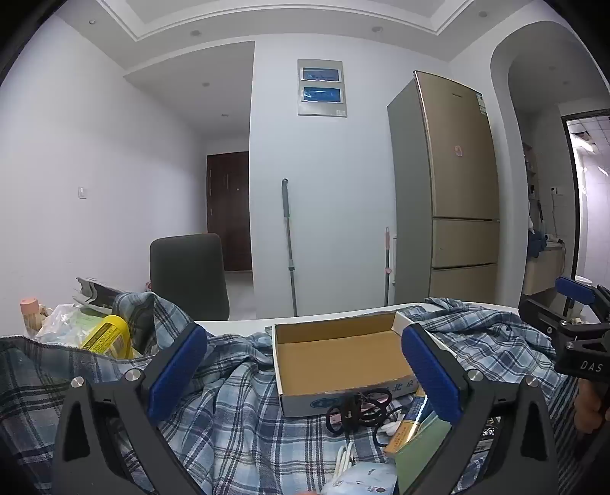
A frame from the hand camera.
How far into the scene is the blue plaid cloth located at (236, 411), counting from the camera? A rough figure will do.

0.2 m

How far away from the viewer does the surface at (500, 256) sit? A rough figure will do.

1.2 m

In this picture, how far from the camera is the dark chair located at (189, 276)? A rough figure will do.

1.0 m

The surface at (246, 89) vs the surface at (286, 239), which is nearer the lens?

the surface at (286, 239)

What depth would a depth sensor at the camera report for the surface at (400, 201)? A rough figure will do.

1.4 m

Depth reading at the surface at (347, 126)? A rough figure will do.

1.4 m

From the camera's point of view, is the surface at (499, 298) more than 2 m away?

no

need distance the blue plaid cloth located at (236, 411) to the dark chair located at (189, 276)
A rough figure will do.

0.9 m

